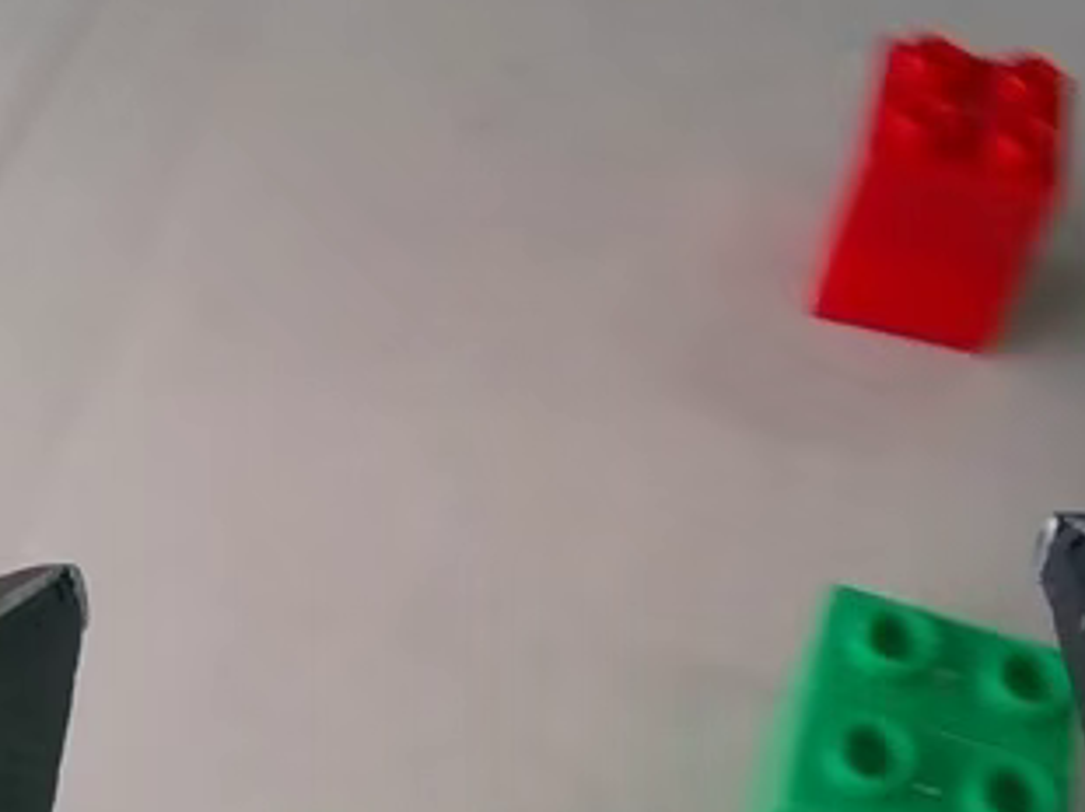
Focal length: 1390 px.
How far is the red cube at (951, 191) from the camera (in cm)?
22.3
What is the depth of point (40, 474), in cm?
22.5
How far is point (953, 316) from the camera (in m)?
0.231
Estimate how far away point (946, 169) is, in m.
0.215
